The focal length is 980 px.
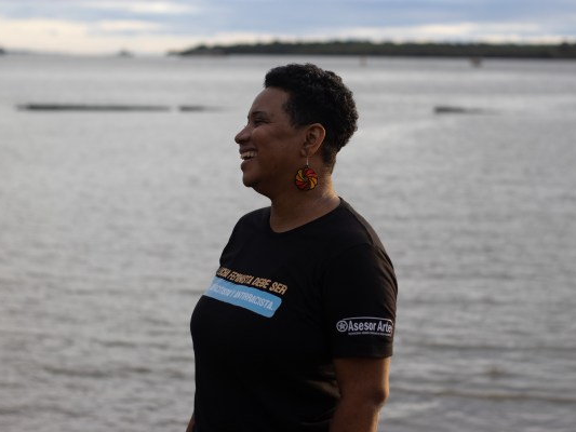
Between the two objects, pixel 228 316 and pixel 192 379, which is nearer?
pixel 228 316

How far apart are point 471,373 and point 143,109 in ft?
225

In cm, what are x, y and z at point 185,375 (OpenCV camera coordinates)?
(-114, 177, 1092)

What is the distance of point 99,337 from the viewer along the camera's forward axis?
12379mm

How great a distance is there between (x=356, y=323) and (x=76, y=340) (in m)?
9.93

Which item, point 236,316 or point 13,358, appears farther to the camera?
point 13,358

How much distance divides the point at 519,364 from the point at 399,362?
55.3 inches

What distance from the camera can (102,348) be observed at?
1197cm

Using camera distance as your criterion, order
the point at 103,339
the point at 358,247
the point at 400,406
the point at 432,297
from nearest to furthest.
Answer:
1. the point at 358,247
2. the point at 400,406
3. the point at 103,339
4. the point at 432,297

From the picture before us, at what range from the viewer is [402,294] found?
48.6 feet

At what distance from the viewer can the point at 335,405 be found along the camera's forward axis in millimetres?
3063

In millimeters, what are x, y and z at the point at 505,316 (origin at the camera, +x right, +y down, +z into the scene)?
(3000, 1395, 13601)

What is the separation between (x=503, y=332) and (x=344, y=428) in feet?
33.7

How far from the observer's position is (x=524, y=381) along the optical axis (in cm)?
1086

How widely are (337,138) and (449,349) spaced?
911 centimetres

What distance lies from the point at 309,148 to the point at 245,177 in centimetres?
24

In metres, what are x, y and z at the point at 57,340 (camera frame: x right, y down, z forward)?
(-2.88, 1.56, 12.30)

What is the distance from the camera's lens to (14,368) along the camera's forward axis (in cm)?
1111

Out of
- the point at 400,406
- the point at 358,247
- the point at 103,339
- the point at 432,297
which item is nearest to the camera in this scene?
the point at 358,247

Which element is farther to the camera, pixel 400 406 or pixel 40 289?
pixel 40 289

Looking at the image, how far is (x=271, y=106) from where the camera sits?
3.15m

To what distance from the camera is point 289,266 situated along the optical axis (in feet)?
9.89

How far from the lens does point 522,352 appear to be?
12.0m
